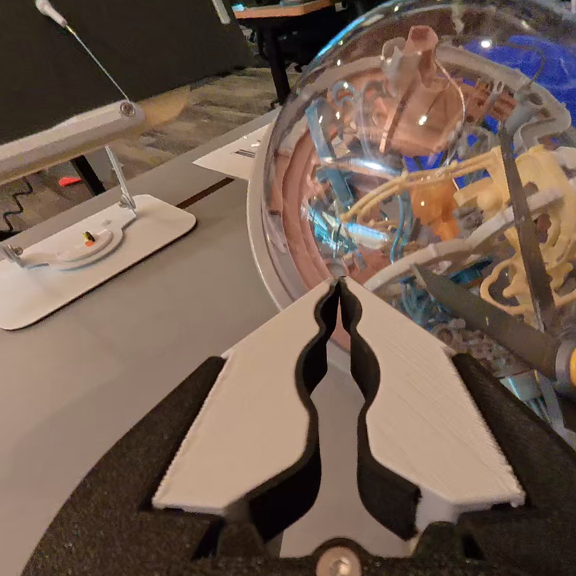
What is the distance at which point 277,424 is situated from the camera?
0.077 meters

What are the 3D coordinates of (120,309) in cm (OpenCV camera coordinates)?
(-15.4, 2.4, 40.1)

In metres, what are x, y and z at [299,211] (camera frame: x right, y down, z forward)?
(0.007, -0.032, 0.172)

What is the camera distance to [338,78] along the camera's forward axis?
17.0 cm

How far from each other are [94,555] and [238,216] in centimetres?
44.8

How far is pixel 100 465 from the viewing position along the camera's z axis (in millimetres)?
73

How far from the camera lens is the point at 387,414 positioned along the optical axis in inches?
2.98

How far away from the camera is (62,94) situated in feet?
1.211

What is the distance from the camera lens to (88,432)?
292 mm

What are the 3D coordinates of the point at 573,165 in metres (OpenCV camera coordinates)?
(0.110, -0.046, 0.139)

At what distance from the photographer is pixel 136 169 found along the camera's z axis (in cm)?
289.7

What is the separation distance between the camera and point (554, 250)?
0.430 ft

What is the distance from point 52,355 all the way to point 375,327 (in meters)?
0.353

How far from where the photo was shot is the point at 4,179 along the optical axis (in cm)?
36.3

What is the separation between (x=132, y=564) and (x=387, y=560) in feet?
0.119
